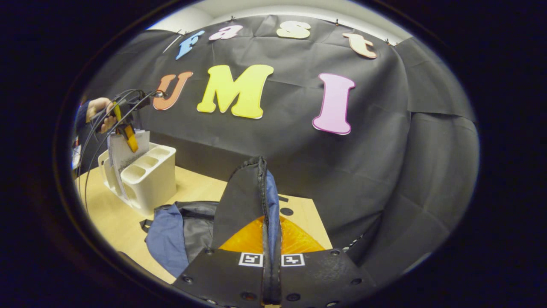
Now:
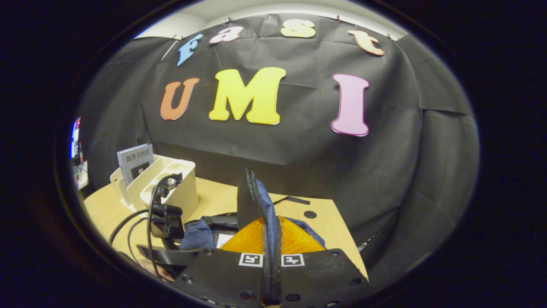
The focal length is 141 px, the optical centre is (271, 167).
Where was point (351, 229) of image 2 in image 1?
[331, 230]
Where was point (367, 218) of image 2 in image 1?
[348, 221]
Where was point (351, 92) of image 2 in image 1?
[336, 91]
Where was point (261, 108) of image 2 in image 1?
[246, 102]
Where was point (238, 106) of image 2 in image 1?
[225, 100]
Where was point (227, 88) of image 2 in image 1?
[216, 83]
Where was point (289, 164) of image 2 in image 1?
[268, 159]
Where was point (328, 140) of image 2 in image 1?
[308, 137]
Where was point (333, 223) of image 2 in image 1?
[309, 222]
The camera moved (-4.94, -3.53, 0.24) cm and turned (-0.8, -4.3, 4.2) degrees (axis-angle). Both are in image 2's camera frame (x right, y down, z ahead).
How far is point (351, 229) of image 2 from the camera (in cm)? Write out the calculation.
Match in image 1: (331, 230)
Lens distortion: too large to triangulate
Estimated depth ≈ 61.2 cm
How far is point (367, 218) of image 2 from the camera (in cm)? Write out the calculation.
Match in image 1: (348, 221)
Lens distortion: too large to triangulate
Estimated depth ≈ 56.9 cm
